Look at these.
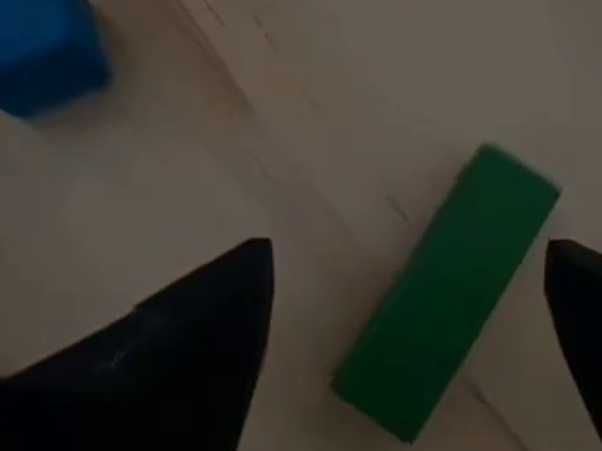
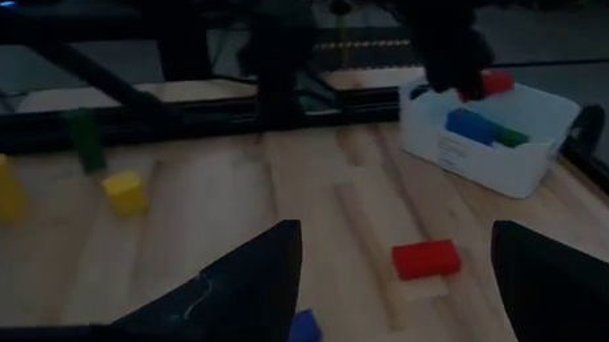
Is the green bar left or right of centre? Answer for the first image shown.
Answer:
right
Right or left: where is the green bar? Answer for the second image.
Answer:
left
